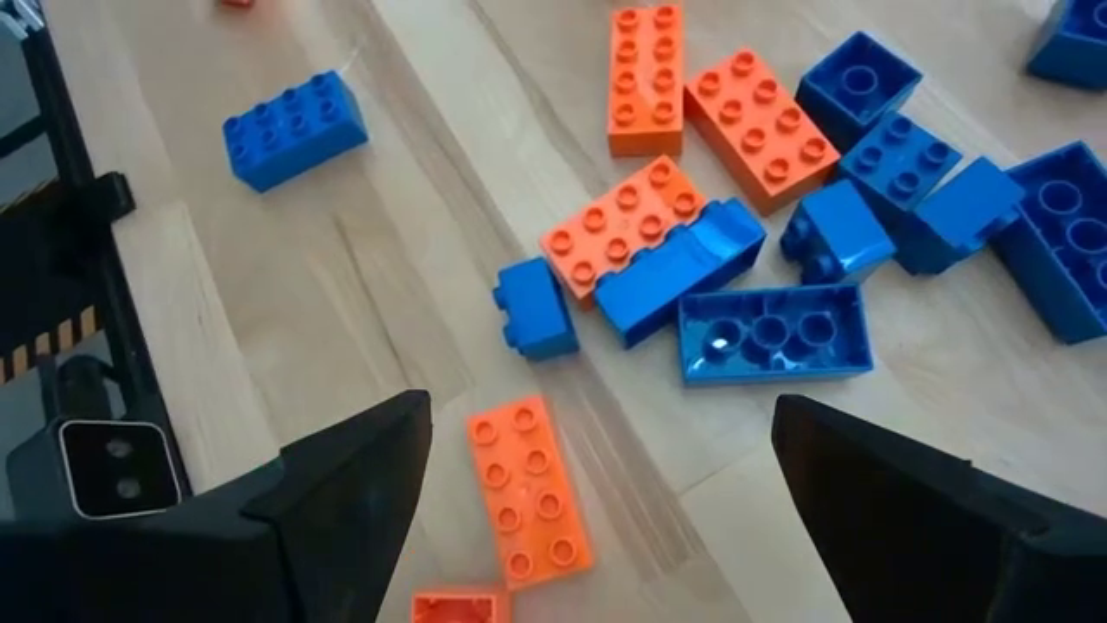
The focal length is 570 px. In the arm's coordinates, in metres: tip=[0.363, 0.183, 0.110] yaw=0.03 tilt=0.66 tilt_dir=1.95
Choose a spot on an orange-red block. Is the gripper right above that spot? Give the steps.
Orange-red block: pixel (647, 28)
Going straight down, the gripper lands at: (661, 436)
Offset right in the image: about 0.003 m
Offset up in the image: about 0.174 m
Image right, in the arm's axes = (cos(yaw), sin(yaw)) = (cos(0.03), sin(0.03)) = (1.000, 0.030)
Image up, in the arm's axes = (-sin(yaw), cos(yaw)) = (-0.030, 1.000)
Move = offset right * image right + offset up * image up = 0.003 * (1.000, 0.030) + 0.174 * (-0.030, 1.000) = (-0.002, 0.174) m
Target = tip + move = (0.363, 0.183) + (-0.002, 0.174) = (0.361, 0.357) m
Length of the move = sqrt((-0.002)^2 + 0.174^2) = 0.174 m
Lined up (within 0.02 m)? 0.174 >= 0.02, so no
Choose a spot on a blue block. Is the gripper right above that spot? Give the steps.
Blue block: pixel (301, 127)
Going straight down, the gripper lands at: (661, 436)
Offset right in the image: about -0.158 m
Offset up in the image: about 0.142 m
Image right, in the arm's axes = (cos(yaw), sin(yaw)) = (cos(0.03), sin(0.03)) = (1.000, 0.030)
Image up, in the arm's axes = (-sin(yaw), cos(yaw)) = (-0.030, 1.000)
Move = offset right * image right + offset up * image up = -0.158 * (1.000, 0.030) + 0.142 * (-0.030, 1.000) = (-0.162, 0.137) m
Target = tip + move = (0.363, 0.183) + (-0.162, 0.137) = (0.201, 0.320) m
Length of the move = sqrt((-0.162)^2 + 0.137^2) = 0.212 m
Lined up (within 0.02 m)? 0.212 >= 0.02, so no
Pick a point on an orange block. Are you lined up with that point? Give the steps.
Orange block: pixel (779, 154)
Going straight down, the gripper lands at: (661, 436)
Offset right in the image: about 0.051 m
Offset up in the image: about 0.106 m
Image right, in the arm's axes = (cos(yaw), sin(yaw)) = (cos(0.03), sin(0.03)) = (1.000, 0.030)
Image up, in the arm's axes = (-sin(yaw), cos(yaw)) = (-0.030, 1.000)
Move = offset right * image right + offset up * image up = 0.051 * (1.000, 0.030) + 0.106 * (-0.030, 1.000) = (0.048, 0.108) m
Target = tip + move = (0.363, 0.183) + (0.048, 0.108) = (0.411, 0.291) m
Length of the move = sqrt(0.048^2 + 0.108^2) = 0.118 m
Lined up (within 0.02 m)? 0.118 >= 0.02, so no
